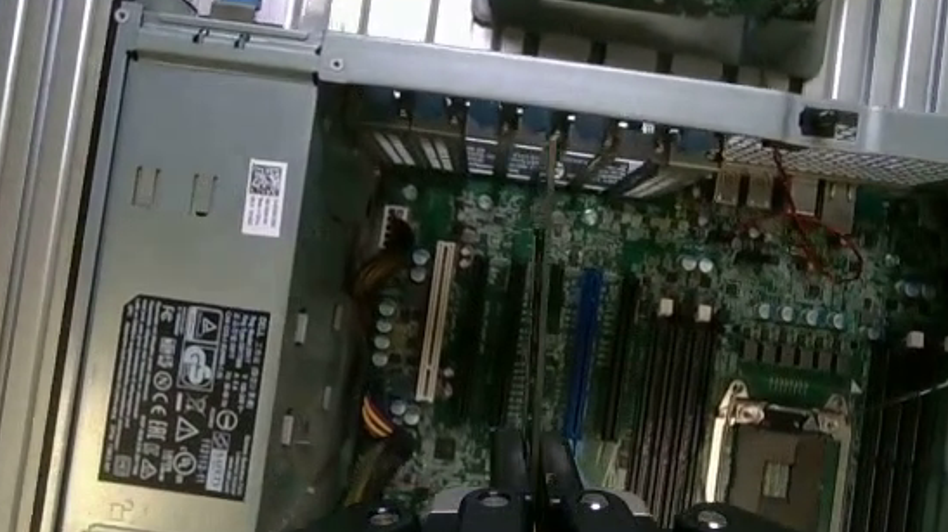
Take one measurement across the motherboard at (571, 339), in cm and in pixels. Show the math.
Actual size ≈ 28.0 cm
Endpoints: (367, 322), (869, 364)
Apparent size = √((869 - 367)² + (364 - 322)²) = 504 px
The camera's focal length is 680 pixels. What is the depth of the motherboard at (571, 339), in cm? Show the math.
Depth = focal length · actual size / apparent size = 680 · 28.0 / 504 = 37.8 cm
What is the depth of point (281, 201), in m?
0.232
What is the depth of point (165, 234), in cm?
23.1
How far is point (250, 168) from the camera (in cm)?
23.2
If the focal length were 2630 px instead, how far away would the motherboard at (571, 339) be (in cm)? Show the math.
Depth = focal length · actual size / apparent size = 2630 · 28.0 / 504 = 146.1 cm
